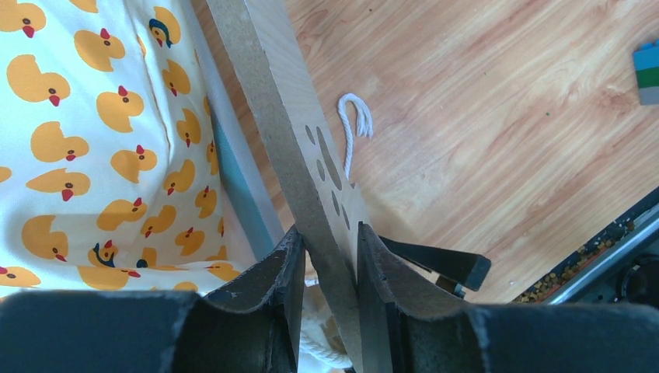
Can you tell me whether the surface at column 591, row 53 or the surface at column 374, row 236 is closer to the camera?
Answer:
the surface at column 374, row 236
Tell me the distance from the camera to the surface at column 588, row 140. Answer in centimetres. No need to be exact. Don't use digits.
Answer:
thirty-six centimetres
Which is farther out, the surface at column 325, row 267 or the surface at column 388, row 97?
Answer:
the surface at column 388, row 97
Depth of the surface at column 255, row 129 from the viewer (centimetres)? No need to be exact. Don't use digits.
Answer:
thirty-four centimetres
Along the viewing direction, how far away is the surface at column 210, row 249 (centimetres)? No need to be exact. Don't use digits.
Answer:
thirty-four centimetres
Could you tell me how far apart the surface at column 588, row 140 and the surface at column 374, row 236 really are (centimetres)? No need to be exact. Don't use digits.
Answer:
thirty-six centimetres
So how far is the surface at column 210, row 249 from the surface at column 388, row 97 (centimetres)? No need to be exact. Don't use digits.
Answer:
twenty-four centimetres
